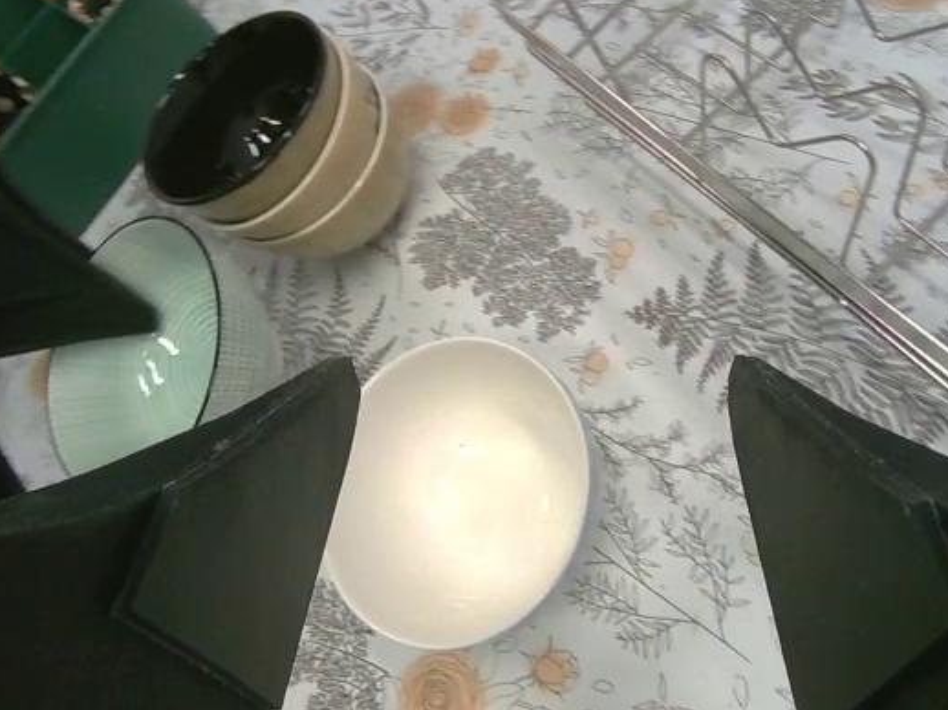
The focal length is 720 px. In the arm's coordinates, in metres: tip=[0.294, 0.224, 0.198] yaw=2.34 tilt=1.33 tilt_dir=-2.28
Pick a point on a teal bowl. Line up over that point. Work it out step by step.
Teal bowl: at (121, 394)
Where the gripper would land: (692, 501)
Offset right in the image ≈ -0.233 m
Offset up in the image ≈ 0.044 m
Image right, in the arm's axes = (cos(yaw), sin(yaw)) = (cos(2.34), sin(2.34)) = (-0.696, 0.718)
Image up, in the arm's axes = (-sin(yaw), cos(yaw)) = (-0.718, -0.696)
Move = offset right * image right + offset up * image up = -0.233 * (-0.696, 0.718) + 0.044 * (-0.718, -0.696) = (0.131, -0.198) m
Goal = tip + move = (0.294, 0.224) + (0.131, -0.198) = (0.425, 0.026) m
Distance to move = sqrt(0.131^2 + (-0.198)^2) = 0.237 m
Lined up before moving (within 0.02 m)? 0.237 >= 0.02, so no
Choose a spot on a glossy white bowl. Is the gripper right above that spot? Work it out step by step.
Glossy white bowl: at (456, 535)
Where the gripper would land: (692, 501)
Offset right in the image ≈ -0.102 m
Offset up in the image ≈ -0.012 m
Image right, in the arm's axes = (cos(yaw), sin(yaw)) = (cos(2.34), sin(2.34)) = (-0.696, 0.718)
Image up, in the arm's axes = (-sin(yaw), cos(yaw)) = (-0.718, -0.696)
Move = offset right * image right + offset up * image up = -0.102 * (-0.696, 0.718) + (-0.012) * (-0.718, -0.696) = (0.080, -0.065) m
Goal = tip + move = (0.294, 0.224) + (0.080, -0.065) = (0.374, 0.159) m
Distance to move = sqrt(0.080^2 + (-0.065)^2) = 0.103 m
Lined up (within 0.02 m)? 0.103 >= 0.02, so no
